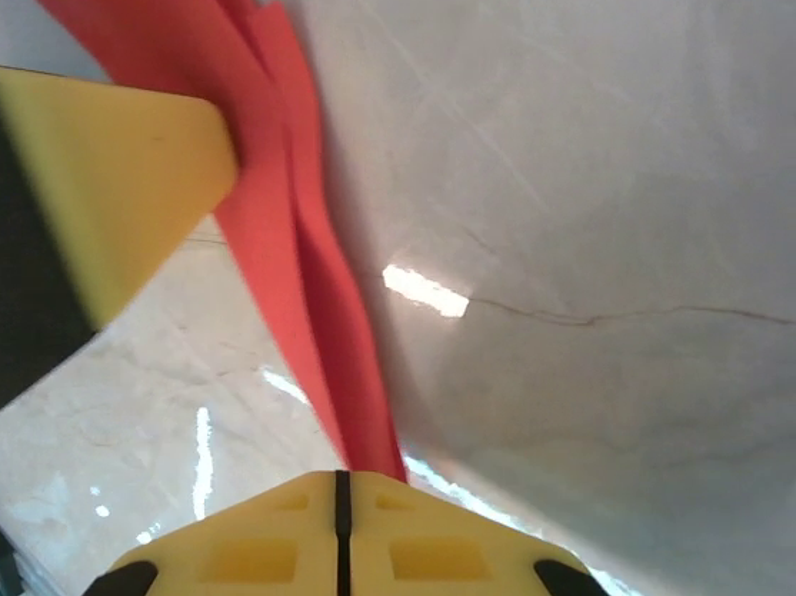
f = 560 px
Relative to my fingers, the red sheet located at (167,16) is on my left.
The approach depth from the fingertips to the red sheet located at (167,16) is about 4.2 centimeters.
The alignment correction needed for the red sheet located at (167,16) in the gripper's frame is 3.1 centimeters left and 7.2 centimeters up.
